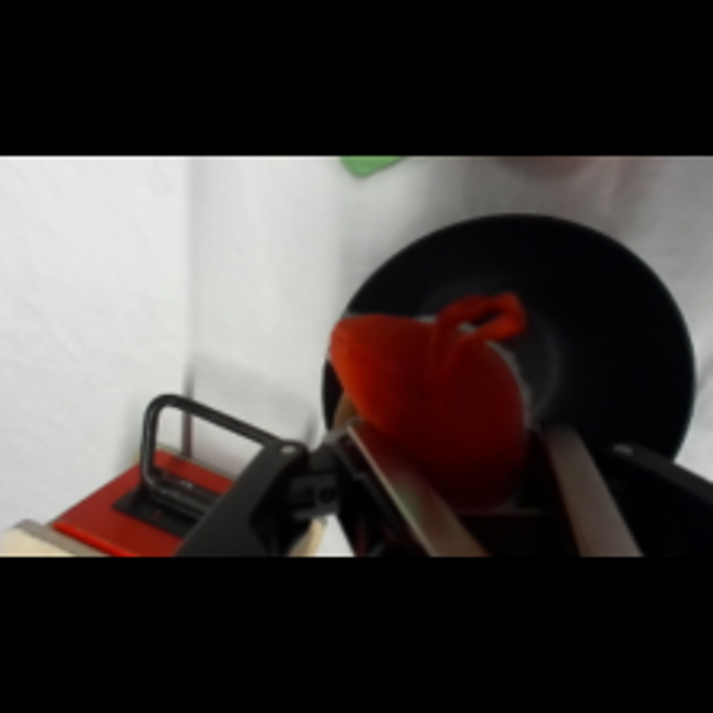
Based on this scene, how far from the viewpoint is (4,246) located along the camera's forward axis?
27.8 centimetres

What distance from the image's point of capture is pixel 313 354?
26.3cm

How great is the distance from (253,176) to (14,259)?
191 millimetres

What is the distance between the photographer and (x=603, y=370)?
0.711ft

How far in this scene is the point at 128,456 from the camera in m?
0.300

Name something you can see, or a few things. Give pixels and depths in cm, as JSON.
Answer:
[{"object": "black handle", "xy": [183, 453], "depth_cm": 29.2}, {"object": "round black bowl", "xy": [612, 272], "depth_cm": 18.0}, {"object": "potato", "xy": [431, 396], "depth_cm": 11.1}]

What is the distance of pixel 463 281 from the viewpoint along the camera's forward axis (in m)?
0.228

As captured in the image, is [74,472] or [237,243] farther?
[74,472]

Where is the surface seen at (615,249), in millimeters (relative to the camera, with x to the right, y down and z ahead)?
(114, -49, 170)

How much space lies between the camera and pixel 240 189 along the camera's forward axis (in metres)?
0.246

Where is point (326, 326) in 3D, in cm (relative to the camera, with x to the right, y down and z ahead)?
(-2.1, -2.4, 25.7)

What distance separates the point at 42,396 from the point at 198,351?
139 millimetres

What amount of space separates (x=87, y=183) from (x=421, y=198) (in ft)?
0.734

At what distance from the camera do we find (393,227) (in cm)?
23.8

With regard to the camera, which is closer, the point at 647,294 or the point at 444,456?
the point at 444,456

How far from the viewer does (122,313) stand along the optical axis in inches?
10.86

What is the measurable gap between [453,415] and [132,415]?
271mm

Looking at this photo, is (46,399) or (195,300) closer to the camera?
(195,300)
